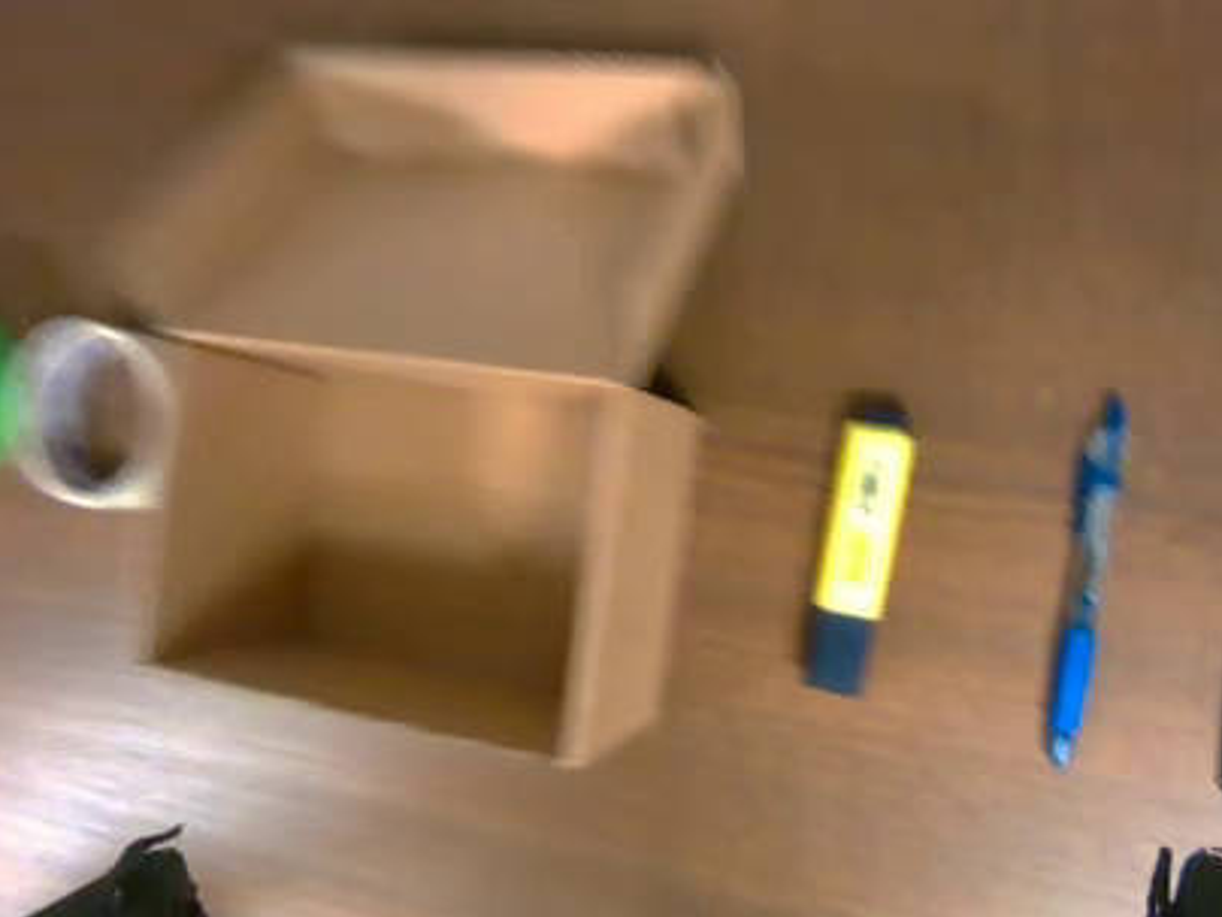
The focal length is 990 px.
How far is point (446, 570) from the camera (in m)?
0.459
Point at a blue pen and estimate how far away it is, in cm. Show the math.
Location: (1102, 464)
Edge pixels: (1057, 764), (1112, 393)
Size in the image = √((1112 - 1057)² + (764 - 393)²) = 375 px
True size ≈ 14.8 cm
Distance from the camera = focal length × true size / size in the image = 990 × 14.8 / 375 = 39.1 cm
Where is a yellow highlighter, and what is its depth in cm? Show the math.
Location: (872, 458)
Edge pixels: (834, 692), (885, 403)
Size in the image = √((885 - 834)² + (692 - 403)²) = 293 px
True size ≈ 12.0 cm
Distance from the camera = focal length × true size / size in the image = 990 × 12.0 / 293 = 40.5 cm
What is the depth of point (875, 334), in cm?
40.5
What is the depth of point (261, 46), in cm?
47.5
